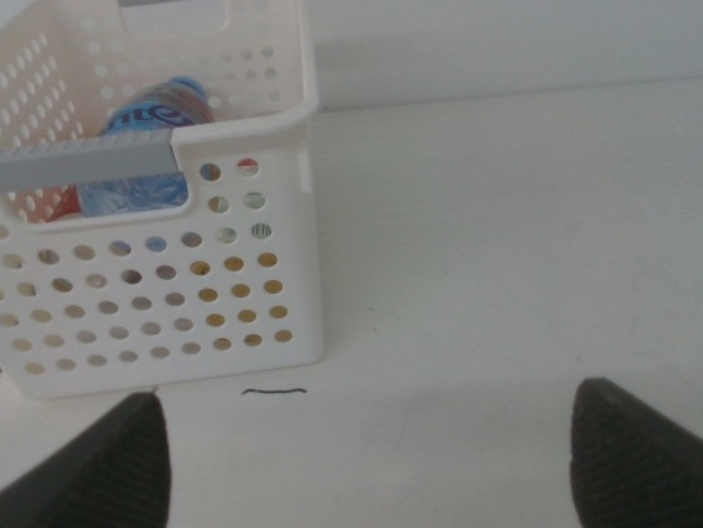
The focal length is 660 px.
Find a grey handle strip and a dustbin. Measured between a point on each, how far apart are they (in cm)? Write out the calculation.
Grey handle strip: at (71, 160), depth ≈ 24.4 cm
Dustbin: at (129, 294), depth ≈ 30.1 cm
Difference across the image ≈ 5.1 cm
Depth difference = 30.1 - 24.4 = 5.7 cm
Total distance = sqrt(difference across the image^2 + depth difference^2) = sqrt(5.1^2 + 5.7^2) = 7.6 cm
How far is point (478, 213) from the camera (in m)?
0.46
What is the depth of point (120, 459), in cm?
9.7
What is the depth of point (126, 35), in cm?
47.5
